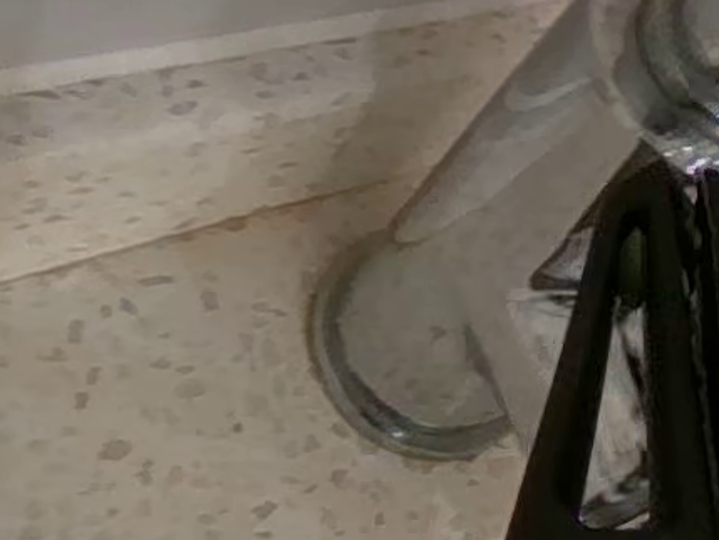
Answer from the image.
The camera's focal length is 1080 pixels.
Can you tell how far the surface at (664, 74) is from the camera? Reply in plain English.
It's about 5.4 inches away.
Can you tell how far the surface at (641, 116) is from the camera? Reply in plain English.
It's about 5.5 inches away.
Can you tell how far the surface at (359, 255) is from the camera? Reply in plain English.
It's about 8.8 inches away.
